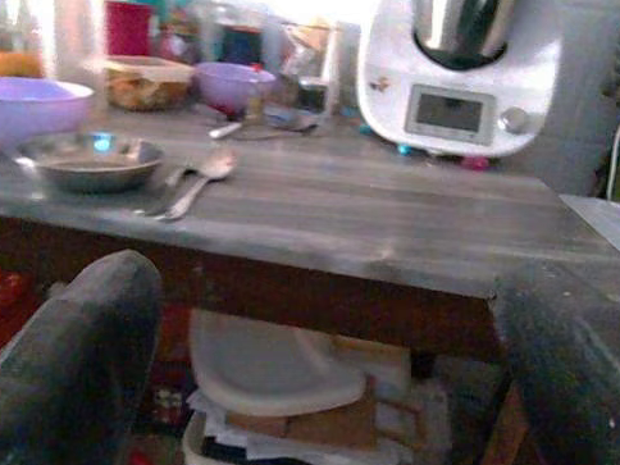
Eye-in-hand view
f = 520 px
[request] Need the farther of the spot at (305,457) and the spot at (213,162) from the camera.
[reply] spot at (305,457)
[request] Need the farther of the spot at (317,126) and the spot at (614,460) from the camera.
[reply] spot at (317,126)
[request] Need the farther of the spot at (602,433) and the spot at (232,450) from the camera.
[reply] spot at (232,450)
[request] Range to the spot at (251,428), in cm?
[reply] 79.4
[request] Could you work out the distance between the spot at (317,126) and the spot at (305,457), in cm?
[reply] 51.5
